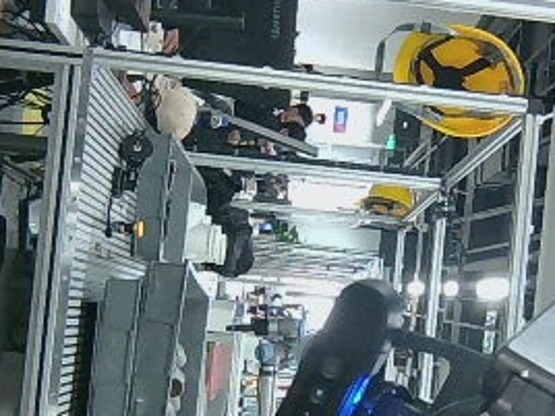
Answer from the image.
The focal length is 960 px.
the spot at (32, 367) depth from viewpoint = 1.91 m
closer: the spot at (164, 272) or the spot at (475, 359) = the spot at (475, 359)
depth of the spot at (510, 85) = 2.40 m
